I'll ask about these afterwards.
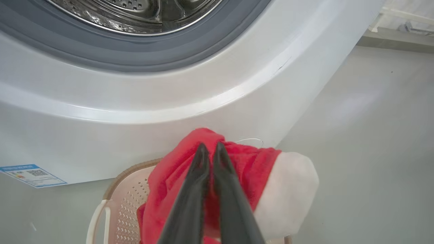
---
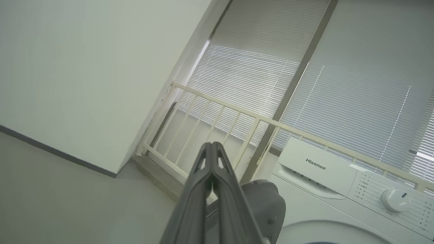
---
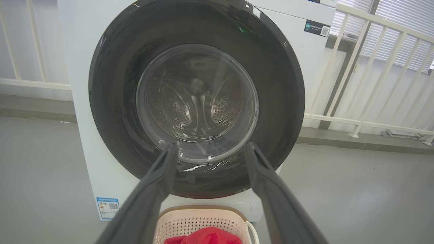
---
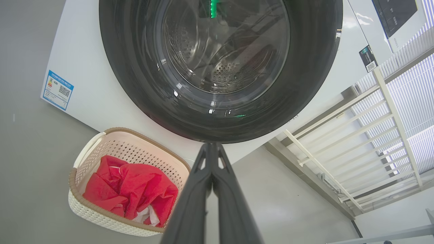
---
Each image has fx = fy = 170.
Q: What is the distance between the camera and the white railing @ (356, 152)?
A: Roughly 180.0 cm
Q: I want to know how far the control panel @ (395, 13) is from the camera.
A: Roughly 32.9 cm
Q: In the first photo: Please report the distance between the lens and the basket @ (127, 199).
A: Roughly 29.5 cm
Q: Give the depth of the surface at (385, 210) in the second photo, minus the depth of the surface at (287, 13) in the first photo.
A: 19.2 cm
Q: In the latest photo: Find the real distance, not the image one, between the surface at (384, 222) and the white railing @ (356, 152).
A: Roughly 127.9 cm
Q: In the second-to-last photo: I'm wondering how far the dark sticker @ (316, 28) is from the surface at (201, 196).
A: Roughly 55.4 cm
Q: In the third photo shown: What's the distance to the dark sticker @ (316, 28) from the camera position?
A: Roughly 39.8 cm
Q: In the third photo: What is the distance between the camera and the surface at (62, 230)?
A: Roughly 50.5 cm
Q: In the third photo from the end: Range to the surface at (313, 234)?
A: Roughly 44.4 cm
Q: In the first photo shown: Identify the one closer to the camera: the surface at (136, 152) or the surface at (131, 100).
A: The surface at (131, 100)
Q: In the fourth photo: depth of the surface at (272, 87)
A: Roughly 44.0 cm
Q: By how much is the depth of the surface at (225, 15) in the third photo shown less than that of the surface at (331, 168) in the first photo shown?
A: 25.3 cm
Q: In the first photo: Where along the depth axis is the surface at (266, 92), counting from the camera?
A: Roughly 26.6 cm
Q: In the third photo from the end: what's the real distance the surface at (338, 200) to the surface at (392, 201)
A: Roughly 11.6 cm
